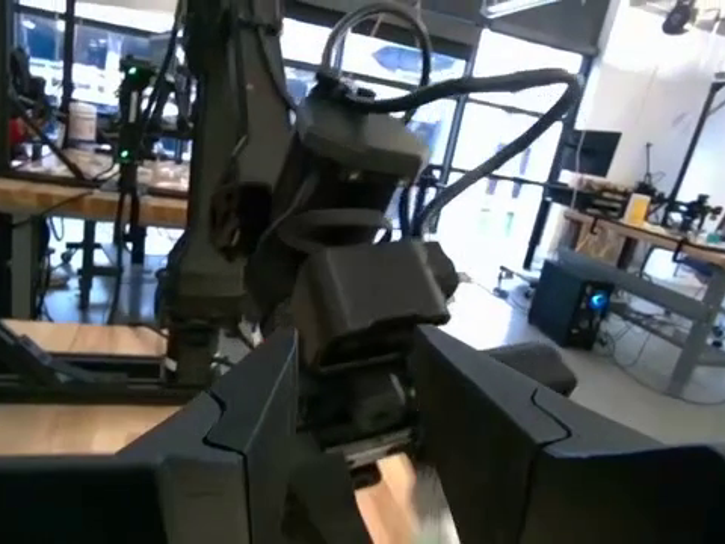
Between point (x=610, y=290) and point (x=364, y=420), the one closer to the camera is point (x=364, y=420).
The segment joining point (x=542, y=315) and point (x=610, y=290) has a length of 0.43 meters.
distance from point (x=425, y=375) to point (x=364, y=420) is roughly 0.09 meters
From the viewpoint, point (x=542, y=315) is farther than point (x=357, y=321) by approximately 3.17 meters.
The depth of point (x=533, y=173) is 4.97 meters.
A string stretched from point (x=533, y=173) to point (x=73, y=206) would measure 4.51 meters.
